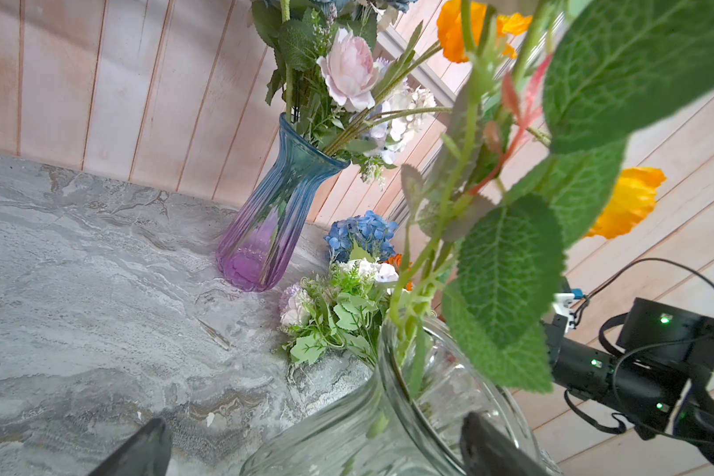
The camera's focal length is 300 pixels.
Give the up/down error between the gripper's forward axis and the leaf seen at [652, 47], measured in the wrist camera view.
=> 0.097 m up
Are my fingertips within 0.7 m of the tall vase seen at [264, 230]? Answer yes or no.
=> yes
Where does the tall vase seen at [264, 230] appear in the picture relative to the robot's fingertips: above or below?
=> above
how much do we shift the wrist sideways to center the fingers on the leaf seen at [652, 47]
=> 0.066 m to the right
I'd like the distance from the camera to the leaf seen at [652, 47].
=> 0.058 m
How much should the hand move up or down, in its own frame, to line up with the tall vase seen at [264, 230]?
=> 0.054 m down
